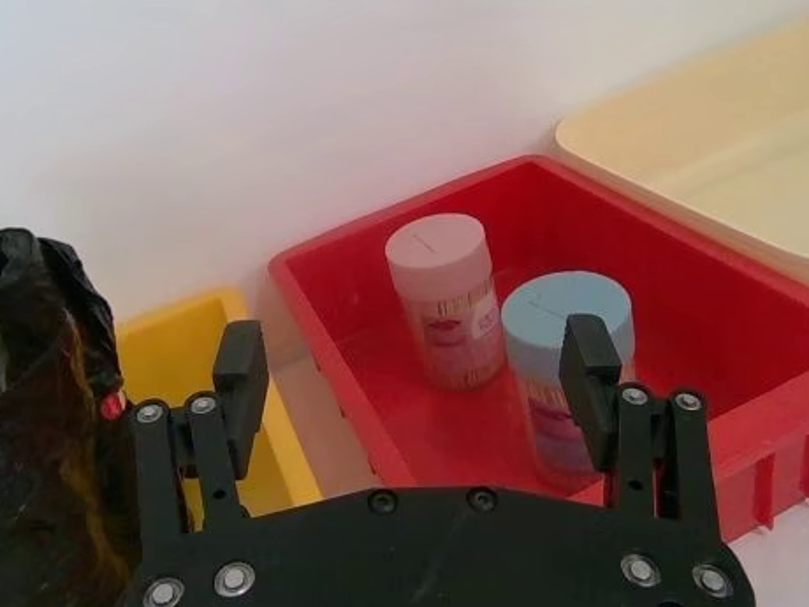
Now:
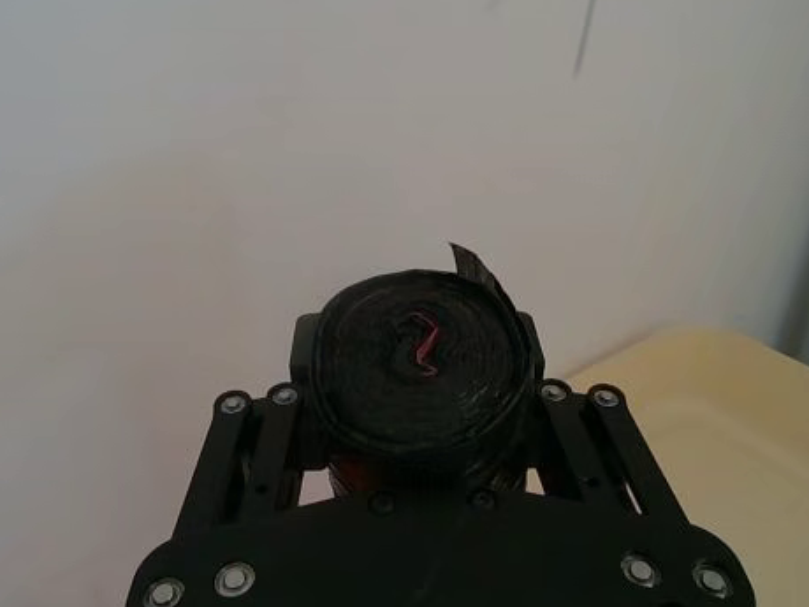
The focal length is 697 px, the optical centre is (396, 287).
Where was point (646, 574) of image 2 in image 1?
on the gripper
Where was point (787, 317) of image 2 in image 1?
out of view
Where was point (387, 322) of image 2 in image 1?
moved
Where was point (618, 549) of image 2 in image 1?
on the gripper
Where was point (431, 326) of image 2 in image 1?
moved
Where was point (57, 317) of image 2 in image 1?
out of view
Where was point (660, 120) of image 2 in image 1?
out of view
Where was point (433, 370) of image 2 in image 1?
moved
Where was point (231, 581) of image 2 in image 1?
on the gripper
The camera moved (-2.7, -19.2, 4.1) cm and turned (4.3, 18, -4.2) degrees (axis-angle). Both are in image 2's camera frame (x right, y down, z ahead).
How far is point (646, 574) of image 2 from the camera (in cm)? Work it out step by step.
In image 1: it moves with the camera, so can't triangulate
Depth: about 10.1 cm
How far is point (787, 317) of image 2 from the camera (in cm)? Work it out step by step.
In image 1: out of view, so can't triangulate
Depth: about 76.3 cm
